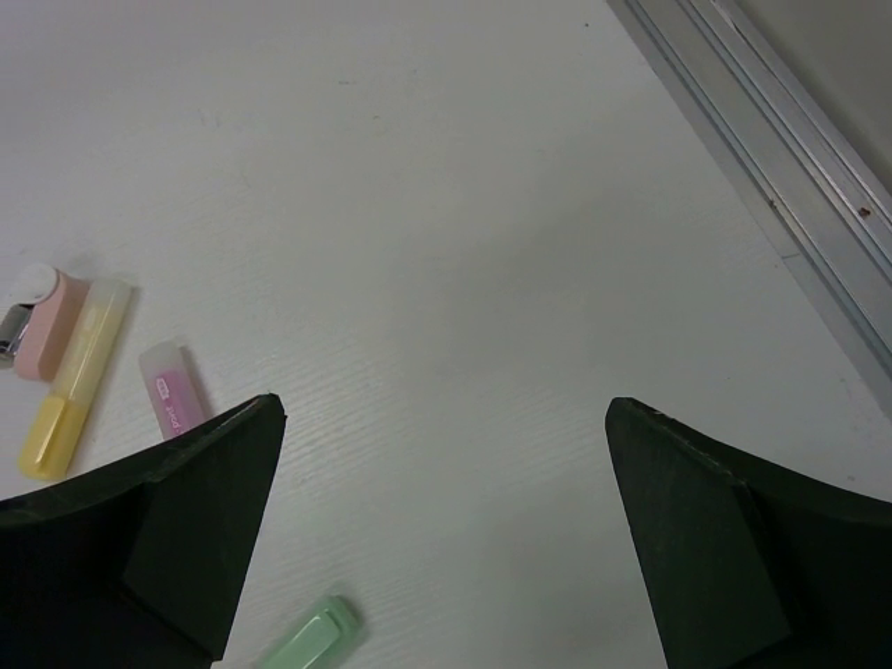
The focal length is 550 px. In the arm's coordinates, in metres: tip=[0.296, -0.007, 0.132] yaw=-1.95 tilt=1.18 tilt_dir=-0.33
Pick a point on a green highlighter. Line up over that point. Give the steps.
Green highlighter: at (321, 641)
Spot straight below the gripper: (477, 456)
Error right in the picture ≈ -0.071 m
Error up in the picture ≈ -0.082 m
Picture right, in the arm's axes = (cos(yaw), sin(yaw)) = (cos(-1.95), sin(-1.95)) = (-0.370, -0.929)
Picture up, in the arm's axes = (-sin(yaw), cos(yaw)) = (0.929, -0.370)
Move = error right × picture right + error up × picture up = -0.071 × (-0.370, -0.929) + (-0.082) × (0.929, -0.370) = (-0.050, 0.096) m
Goal = tip + move = (0.296, -0.007) + (-0.050, 0.096) = (0.246, 0.089) m
Distance to move = √((-0.050)² + 0.096²) = 0.108 m
Lined up already (within 0.02 m)? 0.108 ≥ 0.02, so no
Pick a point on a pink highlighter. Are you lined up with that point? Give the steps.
Pink highlighter: at (177, 407)
Spot straight below the gripper: (477, 456)
Error right in the picture ≈ -0.157 m
Error up in the picture ≈ 0.026 m
Picture right, in the arm's axes = (cos(yaw), sin(yaw)) = (cos(-1.95), sin(-1.95)) = (-0.370, -0.929)
Picture up, in the arm's axes = (-sin(yaw), cos(yaw)) = (0.929, -0.370)
Move = error right × picture right + error up × picture up = -0.157 × (-0.370, -0.929) + 0.026 × (0.929, -0.370) = (0.082, 0.136) m
Goal = tip + move = (0.296, -0.007) + (0.082, 0.136) = (0.378, 0.129) m
Distance to move = √(0.082² + 0.136²) = 0.159 m
Lined up (within 0.02 m)? 0.159 ≥ 0.02, so no
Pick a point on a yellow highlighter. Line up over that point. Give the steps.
Yellow highlighter: at (53, 435)
Spot straight below the gripper: (477, 456)
Error right in the picture ≈ -0.225 m
Error up in the picture ≈ 0.011 m
Picture right, in the arm's axes = (cos(yaw), sin(yaw)) = (cos(-1.95), sin(-1.95)) = (-0.370, -0.929)
Picture up, in the arm's axes = (-sin(yaw), cos(yaw)) = (0.929, -0.370)
Move = error right × picture right + error up × picture up = -0.225 × (-0.370, -0.929) + 0.011 × (0.929, -0.370) = (0.093, 0.205) m
Goal = tip + move = (0.296, -0.007) + (0.093, 0.205) = (0.389, 0.198) m
Distance to move = √(0.093² + 0.205²) = 0.225 m
Lined up already (within 0.02 m)? 0.225 ≥ 0.02, so no
